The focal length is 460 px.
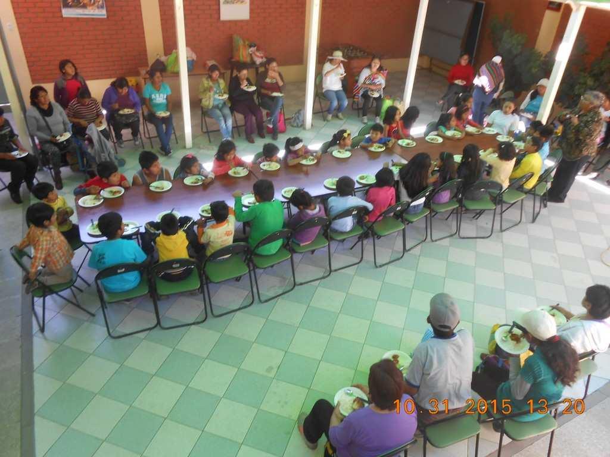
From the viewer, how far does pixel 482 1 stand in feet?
36.6

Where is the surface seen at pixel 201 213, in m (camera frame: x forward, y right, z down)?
(4.89, -1.10, -0.16)

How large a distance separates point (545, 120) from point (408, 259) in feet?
15.8

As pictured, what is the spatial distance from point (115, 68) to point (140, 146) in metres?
2.24

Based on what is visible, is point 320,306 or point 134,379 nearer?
point 134,379

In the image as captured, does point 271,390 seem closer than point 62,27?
Yes

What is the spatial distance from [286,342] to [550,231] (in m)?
4.34

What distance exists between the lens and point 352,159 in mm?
6262

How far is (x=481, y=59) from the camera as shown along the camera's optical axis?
11680 mm

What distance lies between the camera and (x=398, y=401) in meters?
2.72

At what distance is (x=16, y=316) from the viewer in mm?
4789

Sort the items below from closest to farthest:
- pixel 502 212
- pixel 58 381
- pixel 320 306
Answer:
pixel 58 381 → pixel 320 306 → pixel 502 212

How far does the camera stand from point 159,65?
9.11 m

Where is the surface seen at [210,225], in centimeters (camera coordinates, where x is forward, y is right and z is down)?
(468, -96, -3)

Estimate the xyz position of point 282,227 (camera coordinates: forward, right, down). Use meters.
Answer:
(5.09, -0.25, -0.01)

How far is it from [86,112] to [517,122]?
6908mm

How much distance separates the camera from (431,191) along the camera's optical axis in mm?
5984

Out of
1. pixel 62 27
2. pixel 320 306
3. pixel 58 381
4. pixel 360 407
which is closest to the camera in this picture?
pixel 360 407

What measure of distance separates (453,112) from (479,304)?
12.2 feet

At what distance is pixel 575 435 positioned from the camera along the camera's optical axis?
3.94 m

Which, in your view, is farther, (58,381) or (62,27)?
(62,27)

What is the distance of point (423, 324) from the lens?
4.95m

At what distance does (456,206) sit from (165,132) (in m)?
5.04
